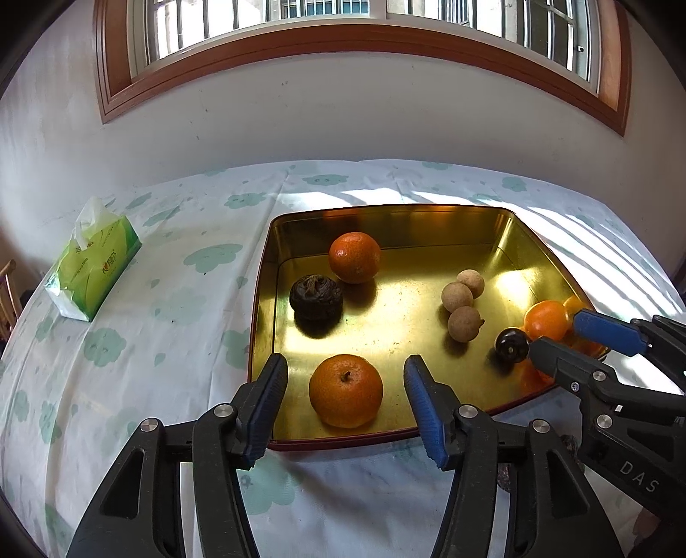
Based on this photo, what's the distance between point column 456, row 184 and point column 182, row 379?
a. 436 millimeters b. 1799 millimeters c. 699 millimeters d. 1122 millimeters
a. 436 millimeters
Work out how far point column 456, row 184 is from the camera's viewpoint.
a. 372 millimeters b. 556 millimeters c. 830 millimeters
a. 372 millimeters
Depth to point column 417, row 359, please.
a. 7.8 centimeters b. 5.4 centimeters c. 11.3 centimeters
c. 11.3 centimeters
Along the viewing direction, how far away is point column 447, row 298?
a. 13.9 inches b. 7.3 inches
b. 7.3 inches
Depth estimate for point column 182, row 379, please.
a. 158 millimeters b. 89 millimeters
a. 158 millimeters
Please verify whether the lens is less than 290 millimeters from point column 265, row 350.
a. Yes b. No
a. Yes
